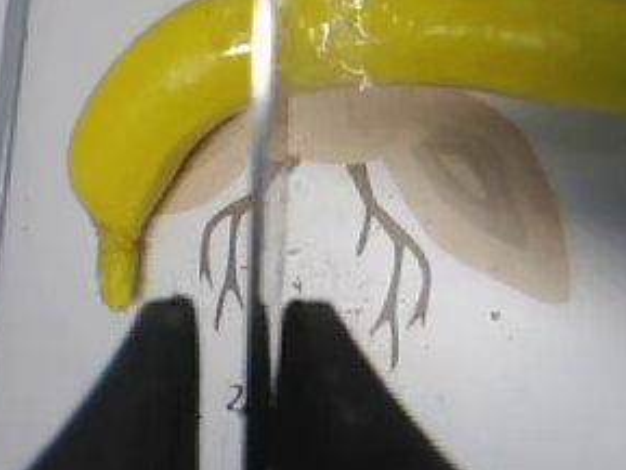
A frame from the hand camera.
Operator: What depth would a depth sensor at the camera report for the banana @ (429, 35), in mm? It may not be in the frame, in which case answer can't see it.
Robot: 267 mm
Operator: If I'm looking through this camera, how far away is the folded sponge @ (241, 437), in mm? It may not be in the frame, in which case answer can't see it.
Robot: can't see it
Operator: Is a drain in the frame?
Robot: no
